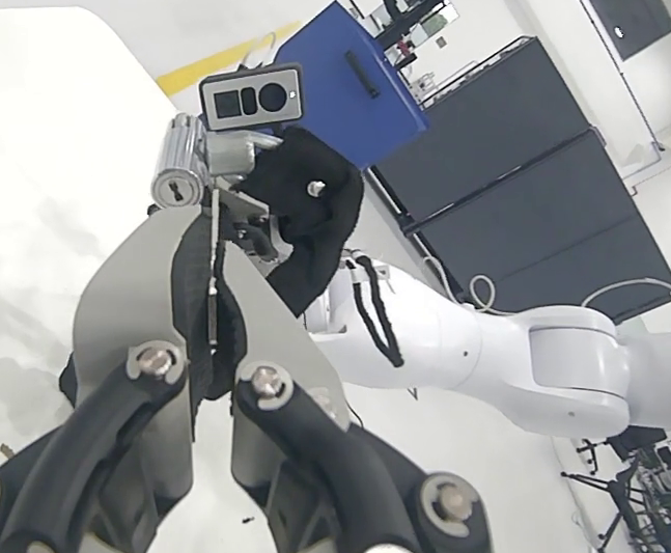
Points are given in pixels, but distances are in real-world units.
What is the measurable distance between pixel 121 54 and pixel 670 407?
0.709 metres

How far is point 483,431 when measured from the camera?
3.782 meters

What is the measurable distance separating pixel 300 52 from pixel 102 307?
4.460ft

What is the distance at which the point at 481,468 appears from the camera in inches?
131.19

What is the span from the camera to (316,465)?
79 millimetres

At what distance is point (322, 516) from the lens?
0.078 metres

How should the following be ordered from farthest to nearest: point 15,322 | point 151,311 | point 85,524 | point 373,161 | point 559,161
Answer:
point 559,161
point 373,161
point 15,322
point 151,311
point 85,524

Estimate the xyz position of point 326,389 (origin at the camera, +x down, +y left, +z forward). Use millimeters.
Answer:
(21, 2, 94)

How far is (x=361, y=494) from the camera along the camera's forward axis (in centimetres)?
7.5

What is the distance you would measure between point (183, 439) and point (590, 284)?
4755 mm

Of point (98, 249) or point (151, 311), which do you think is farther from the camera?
point (98, 249)

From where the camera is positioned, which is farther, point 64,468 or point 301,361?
point 301,361

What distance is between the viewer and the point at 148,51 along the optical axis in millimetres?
2111

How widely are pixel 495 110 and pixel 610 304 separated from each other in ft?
5.869

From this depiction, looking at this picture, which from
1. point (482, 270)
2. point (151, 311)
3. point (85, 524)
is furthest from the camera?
point (482, 270)

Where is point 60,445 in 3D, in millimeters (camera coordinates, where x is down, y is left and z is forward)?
(27, 42, 70)

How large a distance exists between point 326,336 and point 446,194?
13.425ft

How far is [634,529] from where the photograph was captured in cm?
528.5

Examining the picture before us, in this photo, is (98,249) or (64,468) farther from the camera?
(98,249)

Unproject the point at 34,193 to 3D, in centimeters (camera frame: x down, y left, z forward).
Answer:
(-6.8, 24.4, 36.4)

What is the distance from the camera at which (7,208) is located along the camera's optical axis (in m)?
0.332

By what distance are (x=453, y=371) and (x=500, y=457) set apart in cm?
365.3

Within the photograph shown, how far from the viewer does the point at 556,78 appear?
151.59 inches
